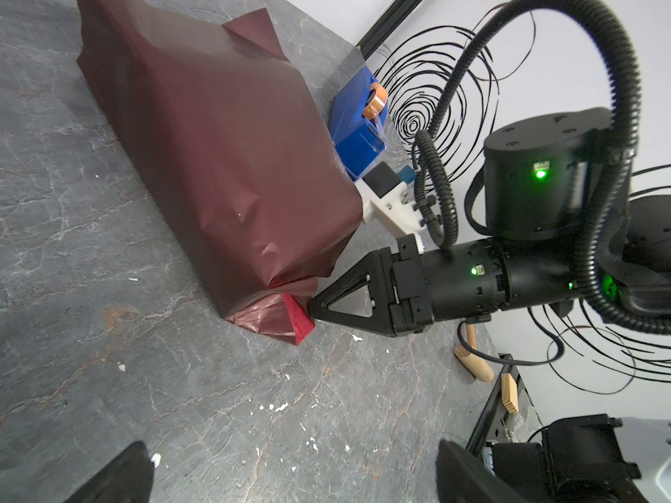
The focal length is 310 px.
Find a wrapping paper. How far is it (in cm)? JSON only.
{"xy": [202, 94], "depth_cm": 19.4}
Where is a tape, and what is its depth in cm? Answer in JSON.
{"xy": [378, 96], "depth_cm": 43.2}
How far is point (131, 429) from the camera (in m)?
0.173
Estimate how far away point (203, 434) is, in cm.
19.8
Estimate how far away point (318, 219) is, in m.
0.221
